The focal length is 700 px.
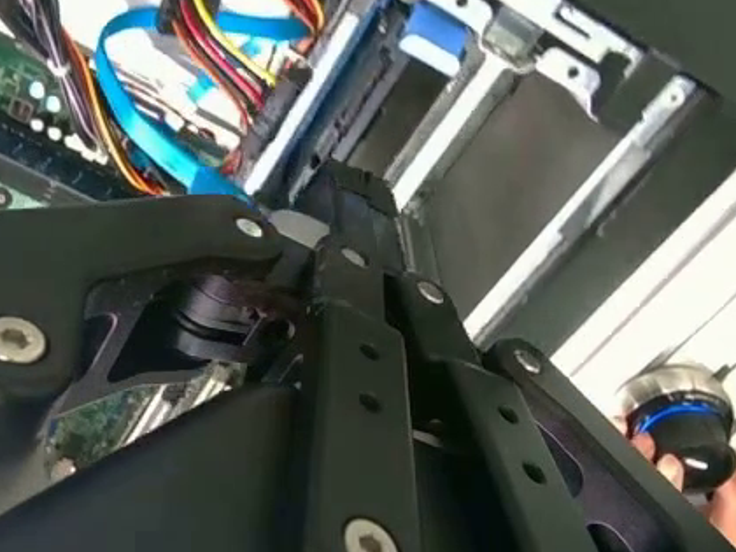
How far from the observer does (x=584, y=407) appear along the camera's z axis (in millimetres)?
118

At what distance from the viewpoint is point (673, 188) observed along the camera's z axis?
19.0cm

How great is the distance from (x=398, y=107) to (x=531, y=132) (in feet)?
0.362

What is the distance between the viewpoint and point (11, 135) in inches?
12.77

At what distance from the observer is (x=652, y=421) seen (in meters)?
0.443

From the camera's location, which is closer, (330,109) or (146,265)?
(146,265)

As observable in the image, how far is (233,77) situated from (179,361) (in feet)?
0.337

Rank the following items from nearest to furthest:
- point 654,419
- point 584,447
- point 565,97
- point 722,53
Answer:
point 584,447 → point 722,53 → point 565,97 → point 654,419

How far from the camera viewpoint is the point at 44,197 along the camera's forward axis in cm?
34.8

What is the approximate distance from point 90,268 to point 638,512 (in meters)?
0.082

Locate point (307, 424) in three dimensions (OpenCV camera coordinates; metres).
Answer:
(-0.007, 0.016, 0.077)

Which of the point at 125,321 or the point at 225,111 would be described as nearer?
the point at 125,321

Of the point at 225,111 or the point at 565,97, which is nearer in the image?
the point at 565,97

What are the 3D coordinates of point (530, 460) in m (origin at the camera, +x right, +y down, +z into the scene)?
(0.020, 0.023, 0.090)

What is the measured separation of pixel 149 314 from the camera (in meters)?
0.102

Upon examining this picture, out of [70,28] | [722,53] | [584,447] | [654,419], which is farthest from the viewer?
[654,419]

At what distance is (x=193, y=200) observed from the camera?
107 millimetres

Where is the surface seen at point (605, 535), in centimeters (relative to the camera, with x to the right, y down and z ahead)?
(3.5, 3.8, 10.8)

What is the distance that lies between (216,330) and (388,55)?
111mm

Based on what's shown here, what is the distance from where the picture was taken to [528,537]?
0.077 metres

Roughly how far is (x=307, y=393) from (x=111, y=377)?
0.110ft

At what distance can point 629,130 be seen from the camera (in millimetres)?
188

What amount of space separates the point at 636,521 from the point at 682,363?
0.388m
